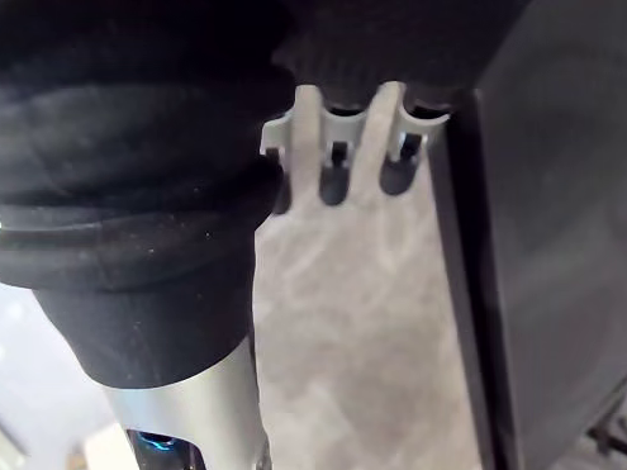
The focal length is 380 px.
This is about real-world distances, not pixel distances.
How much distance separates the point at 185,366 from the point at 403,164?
137 mm

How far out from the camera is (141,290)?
6.0 cm

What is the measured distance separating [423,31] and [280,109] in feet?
0.106

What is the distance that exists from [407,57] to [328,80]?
0.055 ft

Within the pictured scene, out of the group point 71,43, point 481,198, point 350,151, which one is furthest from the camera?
point 481,198

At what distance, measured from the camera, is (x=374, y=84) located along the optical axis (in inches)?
3.58

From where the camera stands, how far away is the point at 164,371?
6.9 centimetres

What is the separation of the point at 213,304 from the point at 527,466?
1.493ft

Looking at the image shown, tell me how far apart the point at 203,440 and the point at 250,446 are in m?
0.013

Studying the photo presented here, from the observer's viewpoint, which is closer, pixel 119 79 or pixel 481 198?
pixel 119 79

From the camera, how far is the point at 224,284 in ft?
0.223

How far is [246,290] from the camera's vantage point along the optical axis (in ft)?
0.245

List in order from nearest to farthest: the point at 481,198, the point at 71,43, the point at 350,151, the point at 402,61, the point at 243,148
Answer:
the point at 71,43 < the point at 243,148 < the point at 402,61 < the point at 350,151 < the point at 481,198

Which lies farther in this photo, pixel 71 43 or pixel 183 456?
pixel 183 456

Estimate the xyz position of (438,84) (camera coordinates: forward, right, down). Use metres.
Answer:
(0.095, 0.030, -0.036)

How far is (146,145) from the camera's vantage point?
4.9 cm

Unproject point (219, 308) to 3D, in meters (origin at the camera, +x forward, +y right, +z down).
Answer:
(0.069, -0.017, 0.013)

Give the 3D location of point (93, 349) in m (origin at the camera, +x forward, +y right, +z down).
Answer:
(0.066, -0.038, 0.020)

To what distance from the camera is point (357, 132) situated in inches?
6.28

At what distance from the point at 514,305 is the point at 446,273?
9.0 centimetres

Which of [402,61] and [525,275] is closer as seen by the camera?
[402,61]

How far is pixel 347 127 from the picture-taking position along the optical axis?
6.05 inches

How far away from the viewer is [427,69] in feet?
0.284
